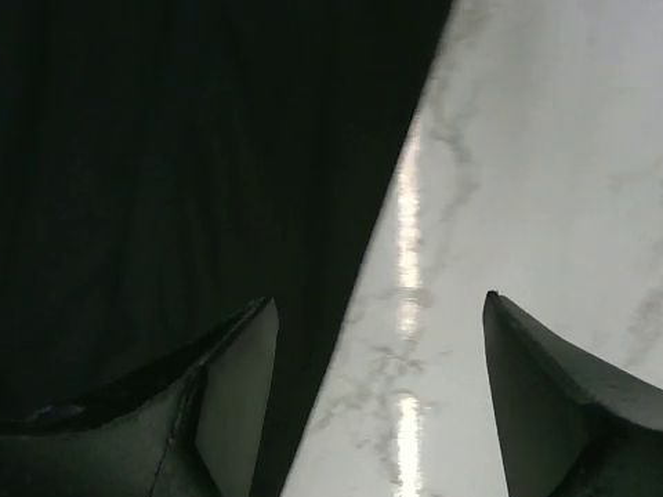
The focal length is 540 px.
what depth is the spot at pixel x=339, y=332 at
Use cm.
27.6 centimetres
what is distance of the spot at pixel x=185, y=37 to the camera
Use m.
0.216 metres
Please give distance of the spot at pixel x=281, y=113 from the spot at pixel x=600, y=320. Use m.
0.210 metres
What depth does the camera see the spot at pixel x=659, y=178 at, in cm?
26.6 centimetres
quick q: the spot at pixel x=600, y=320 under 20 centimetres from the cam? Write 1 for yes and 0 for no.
0
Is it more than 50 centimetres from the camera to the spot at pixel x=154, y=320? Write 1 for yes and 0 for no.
0
